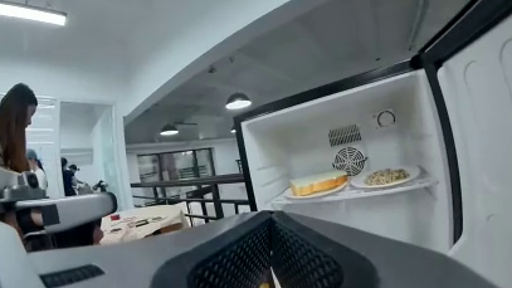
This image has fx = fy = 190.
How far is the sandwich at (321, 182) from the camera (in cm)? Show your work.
Physical size ≈ 13.0 cm
Opposite edges: (290, 190), (347, 176)
Apparent size = √((347 - 290)² + (190 - 176)²) = 59 px
Depth = focal length × physical size / apparent size = 190 × 13.0 / 59 = 41.9 cm
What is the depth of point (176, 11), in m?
2.09
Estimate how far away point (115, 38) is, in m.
2.60
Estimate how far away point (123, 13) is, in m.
2.40
